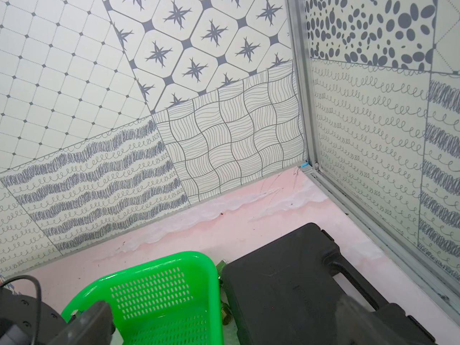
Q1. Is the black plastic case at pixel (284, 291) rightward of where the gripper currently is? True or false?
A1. true

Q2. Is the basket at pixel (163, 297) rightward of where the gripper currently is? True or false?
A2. false

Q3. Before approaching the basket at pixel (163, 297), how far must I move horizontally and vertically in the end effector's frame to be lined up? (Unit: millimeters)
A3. left 104 millimeters; down 286 millimeters

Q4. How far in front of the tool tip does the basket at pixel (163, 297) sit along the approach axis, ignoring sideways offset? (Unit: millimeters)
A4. approx. 225 millimeters

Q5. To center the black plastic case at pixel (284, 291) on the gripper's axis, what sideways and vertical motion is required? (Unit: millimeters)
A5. right 88 millimeters; down 201 millimeters

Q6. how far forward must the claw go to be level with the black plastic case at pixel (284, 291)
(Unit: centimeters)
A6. approx. 17.0 centimeters

